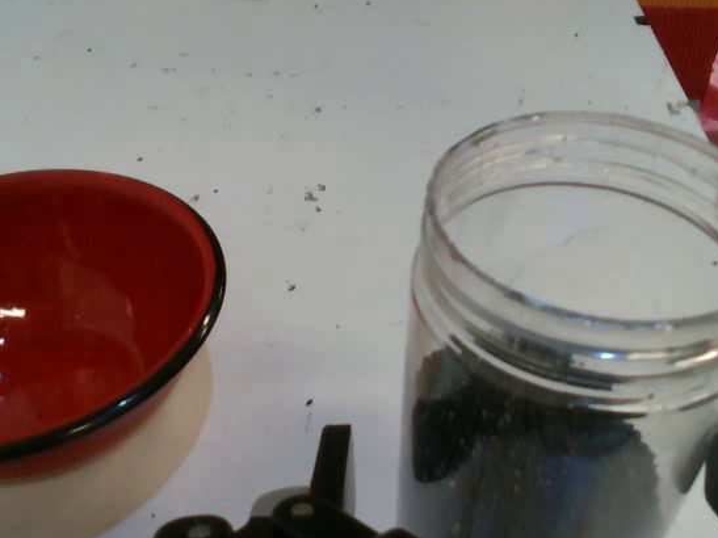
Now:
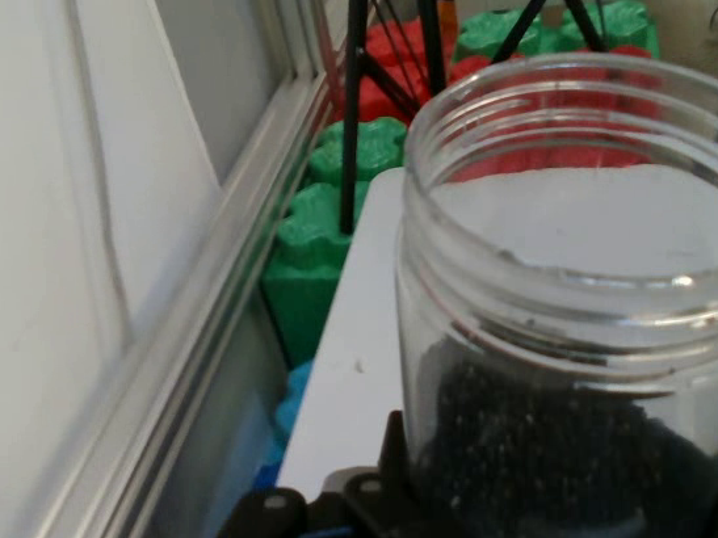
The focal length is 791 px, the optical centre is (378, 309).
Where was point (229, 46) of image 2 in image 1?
out of view
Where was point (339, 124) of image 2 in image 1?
out of view
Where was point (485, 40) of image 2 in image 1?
out of view
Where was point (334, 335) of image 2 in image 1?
out of view
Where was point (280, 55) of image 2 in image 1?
out of view
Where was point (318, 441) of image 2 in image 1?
out of view
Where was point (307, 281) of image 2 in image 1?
out of view
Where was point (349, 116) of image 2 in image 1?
out of view
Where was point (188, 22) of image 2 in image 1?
out of view
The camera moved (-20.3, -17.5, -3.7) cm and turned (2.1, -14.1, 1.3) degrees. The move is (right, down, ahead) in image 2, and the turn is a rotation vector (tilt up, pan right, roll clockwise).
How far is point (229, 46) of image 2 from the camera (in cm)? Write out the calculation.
In image 1: out of view, so can't triangulate
Depth: about 96.8 cm
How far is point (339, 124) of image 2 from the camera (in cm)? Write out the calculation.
In image 1: out of view, so can't triangulate
Depth: about 105.4 cm
